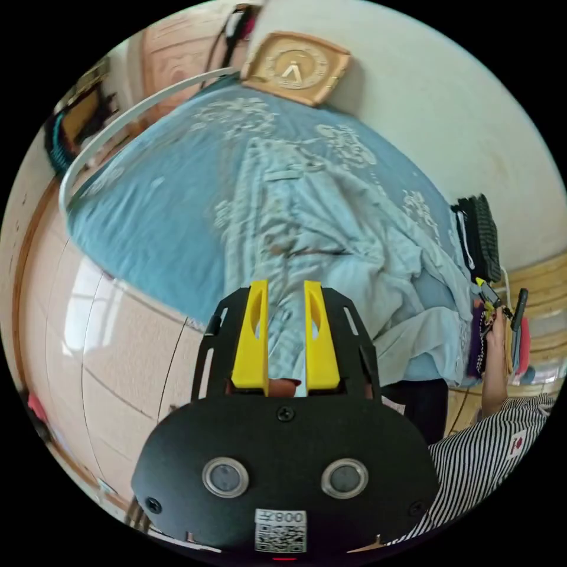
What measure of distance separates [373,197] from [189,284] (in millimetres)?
451

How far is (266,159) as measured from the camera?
296 mm

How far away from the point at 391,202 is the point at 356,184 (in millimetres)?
136

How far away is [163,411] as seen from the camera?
556mm

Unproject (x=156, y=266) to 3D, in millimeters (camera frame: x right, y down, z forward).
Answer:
(-202, -36, 211)

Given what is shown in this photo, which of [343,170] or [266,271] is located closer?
[266,271]

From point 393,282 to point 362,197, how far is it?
217 mm

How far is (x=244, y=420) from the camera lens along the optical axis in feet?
0.145

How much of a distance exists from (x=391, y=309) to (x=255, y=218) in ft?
1.018

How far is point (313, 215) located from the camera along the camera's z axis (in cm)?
27.9

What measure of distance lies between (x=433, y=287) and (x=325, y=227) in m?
0.406

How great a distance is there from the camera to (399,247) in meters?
0.338

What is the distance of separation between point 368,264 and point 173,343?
803 mm

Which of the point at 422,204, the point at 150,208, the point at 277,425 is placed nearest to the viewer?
the point at 277,425

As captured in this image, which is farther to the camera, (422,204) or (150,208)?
(422,204)

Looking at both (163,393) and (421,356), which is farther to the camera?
(163,393)

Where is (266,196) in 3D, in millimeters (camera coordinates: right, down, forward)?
(-34, -164, 270)

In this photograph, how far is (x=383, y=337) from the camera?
28.7 cm

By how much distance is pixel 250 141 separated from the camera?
0.298 m

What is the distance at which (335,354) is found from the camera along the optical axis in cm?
7.2

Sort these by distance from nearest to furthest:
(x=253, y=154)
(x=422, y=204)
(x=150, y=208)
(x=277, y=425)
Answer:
(x=277, y=425) → (x=150, y=208) → (x=253, y=154) → (x=422, y=204)

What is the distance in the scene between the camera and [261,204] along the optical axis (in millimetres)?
265

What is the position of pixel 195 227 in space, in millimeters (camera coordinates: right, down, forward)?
(-145, -100, 235)
